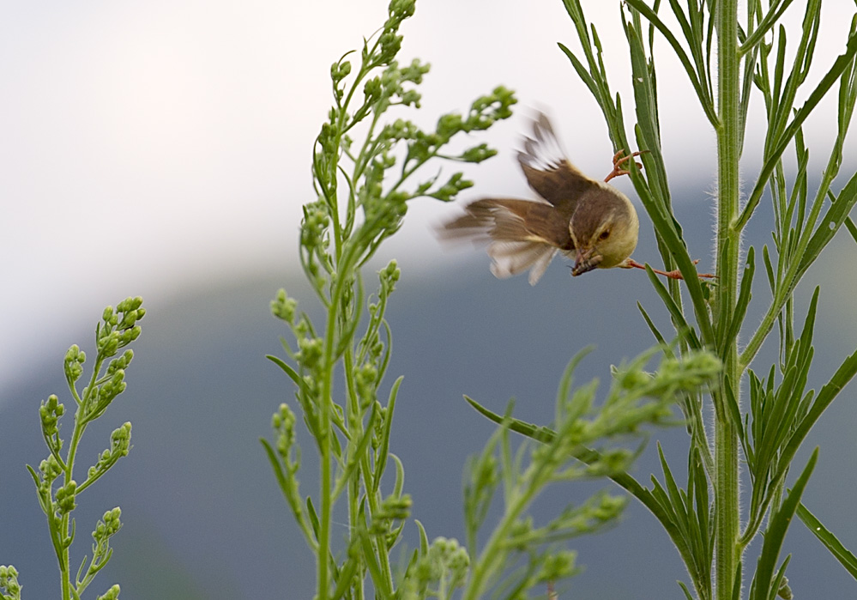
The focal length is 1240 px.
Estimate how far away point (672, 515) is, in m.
0.389
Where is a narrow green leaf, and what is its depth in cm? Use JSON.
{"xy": [385, 435], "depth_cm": 35.6}
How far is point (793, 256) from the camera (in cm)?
38.8
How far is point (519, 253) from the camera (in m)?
0.438
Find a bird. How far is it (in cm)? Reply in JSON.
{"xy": [554, 215], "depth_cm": 42.8}
